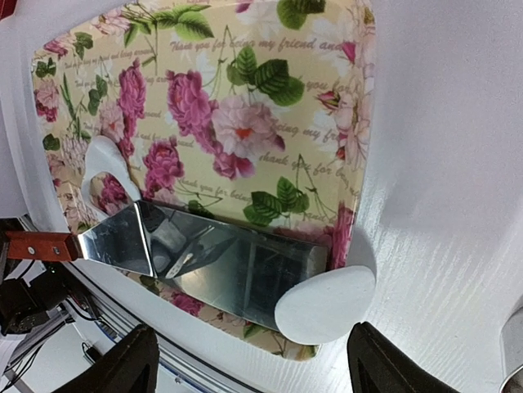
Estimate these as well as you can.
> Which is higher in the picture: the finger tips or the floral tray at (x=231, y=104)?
The floral tray at (x=231, y=104) is higher in the picture.
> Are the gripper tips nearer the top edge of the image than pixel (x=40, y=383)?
Yes.
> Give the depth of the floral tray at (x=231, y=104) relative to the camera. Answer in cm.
Depth: 12.5 cm.
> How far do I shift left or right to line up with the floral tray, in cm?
1.3 cm to the left or so.
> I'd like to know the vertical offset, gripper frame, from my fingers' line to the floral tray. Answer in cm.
Offset is 7.0 cm up.
